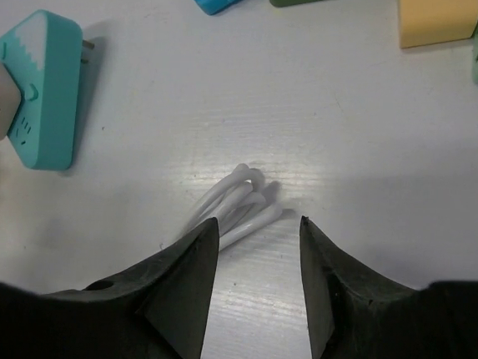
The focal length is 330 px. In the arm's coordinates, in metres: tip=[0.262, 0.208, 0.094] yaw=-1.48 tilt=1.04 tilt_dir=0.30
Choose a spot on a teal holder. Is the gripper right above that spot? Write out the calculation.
Teal holder: at (39, 51)
Where the gripper would land: (306, 229)
Error right in the image ≈ -0.211 m
Error up in the image ≈ 0.148 m
Image right, in the arm's axes = (cos(yaw), sin(yaw)) = (cos(-1.48), sin(-1.48)) = (0.091, -0.996)
Image up, in the arm's axes = (-sin(yaw), cos(yaw)) = (0.996, 0.091)
Move = error right · image right + error up · image up = -0.211 · (0.091, -0.996) + 0.148 · (0.996, 0.091) = (0.128, 0.224) m
Target = tip + move = (0.262, 0.208) + (0.128, 0.224) = (0.390, 0.432) m
Distance to move = √(0.128² + 0.224²) = 0.258 m
Lined up (within 0.02 m)? 0.258 ≥ 0.02, so no
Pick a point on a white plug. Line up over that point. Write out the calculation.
White plug: at (4, 103)
Where the gripper would land: (306, 229)
Error right in the image ≈ -0.243 m
Error up in the image ≈ 0.106 m
Image right, in the arm's axes = (cos(yaw), sin(yaw)) = (cos(-1.48), sin(-1.48)) = (0.091, -0.996)
Image up, in the arm's axes = (-sin(yaw), cos(yaw)) = (0.996, 0.091)
Move = error right · image right + error up · image up = -0.243 · (0.091, -0.996) + 0.106 · (0.996, 0.091) = (0.083, 0.252) m
Target = tip + move = (0.262, 0.208) + (0.083, 0.252) = (0.345, 0.460) m
Distance to move = √(0.083² + 0.252²) = 0.265 m
Lined up before moving (within 0.02 m)? 0.265 ≥ 0.02, so no
